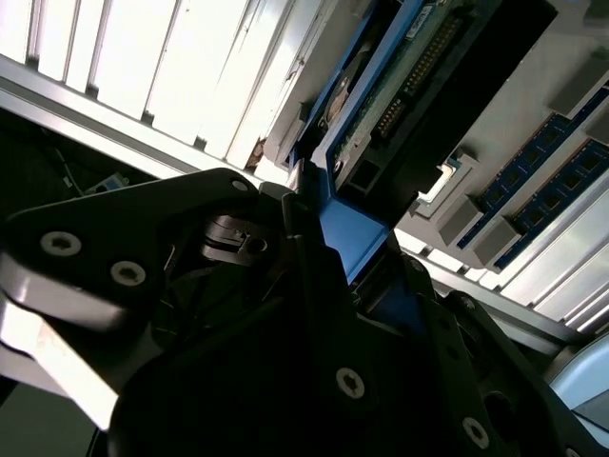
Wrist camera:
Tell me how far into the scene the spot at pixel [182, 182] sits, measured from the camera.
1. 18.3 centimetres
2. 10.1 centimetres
2. 10.1 centimetres

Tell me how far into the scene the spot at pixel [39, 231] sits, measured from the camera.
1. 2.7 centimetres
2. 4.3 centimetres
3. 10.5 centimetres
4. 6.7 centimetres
4. 6.7 centimetres

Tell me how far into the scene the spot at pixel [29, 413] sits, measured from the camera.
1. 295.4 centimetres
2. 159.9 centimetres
2. 159.9 centimetres

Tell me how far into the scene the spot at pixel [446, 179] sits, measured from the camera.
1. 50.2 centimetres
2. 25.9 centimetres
2. 25.9 centimetres

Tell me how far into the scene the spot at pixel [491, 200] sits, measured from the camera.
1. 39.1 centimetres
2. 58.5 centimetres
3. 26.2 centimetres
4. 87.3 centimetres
3. 26.2 centimetres

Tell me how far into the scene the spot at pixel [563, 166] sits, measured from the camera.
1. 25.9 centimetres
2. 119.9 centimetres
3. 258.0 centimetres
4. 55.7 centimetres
1. 25.9 centimetres

